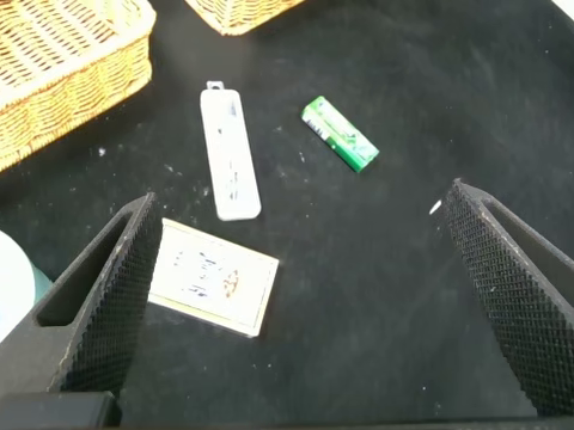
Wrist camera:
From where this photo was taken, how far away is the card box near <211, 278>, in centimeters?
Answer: about 28.5 cm
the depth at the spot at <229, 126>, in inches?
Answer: about 13.7 in
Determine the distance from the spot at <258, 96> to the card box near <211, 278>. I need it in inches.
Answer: about 7.6 in
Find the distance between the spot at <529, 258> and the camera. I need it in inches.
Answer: about 3.7 in
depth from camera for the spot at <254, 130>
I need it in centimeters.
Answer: about 36.6 cm
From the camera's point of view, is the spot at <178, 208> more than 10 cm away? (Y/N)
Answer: Y
